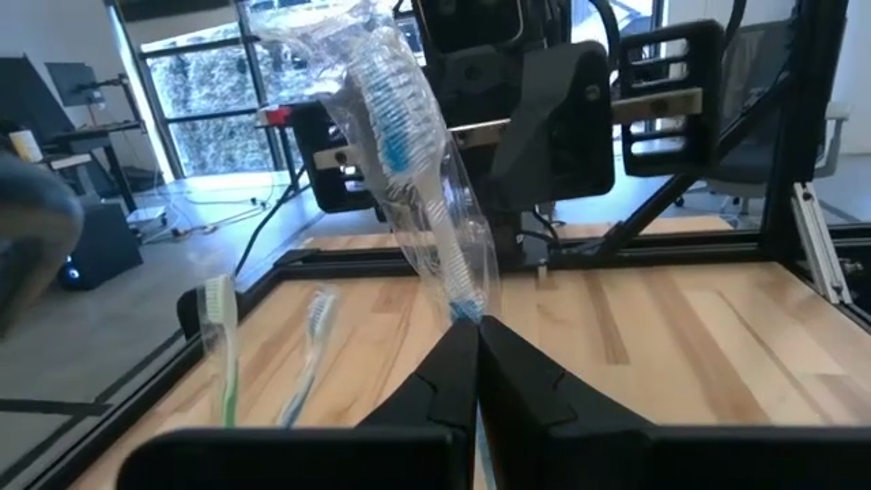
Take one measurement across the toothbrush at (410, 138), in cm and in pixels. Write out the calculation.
Real span ≈ 6.3 cm
Endpoints: (373, 32), (476, 322)
Span in pixels = √((476 − 373)² + (322 − 32)²) = 308 px
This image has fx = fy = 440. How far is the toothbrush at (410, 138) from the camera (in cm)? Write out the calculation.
Depth = focal length × real span / span in pixels = 440 × 6.3 / 308 = 9.0 cm
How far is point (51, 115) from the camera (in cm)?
332.7
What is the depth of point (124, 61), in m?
4.440
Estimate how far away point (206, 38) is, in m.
4.475
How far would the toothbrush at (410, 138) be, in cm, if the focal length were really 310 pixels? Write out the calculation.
Depth = focal length × real span / span in pixels = 310 × 6.3 / 308 = 6.3 cm
